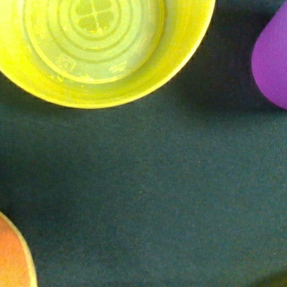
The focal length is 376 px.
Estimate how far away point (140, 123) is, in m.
0.23
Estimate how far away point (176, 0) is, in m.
0.22
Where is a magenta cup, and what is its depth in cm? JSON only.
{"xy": [286, 59], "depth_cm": 18.2}
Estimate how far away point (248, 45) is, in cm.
22.5
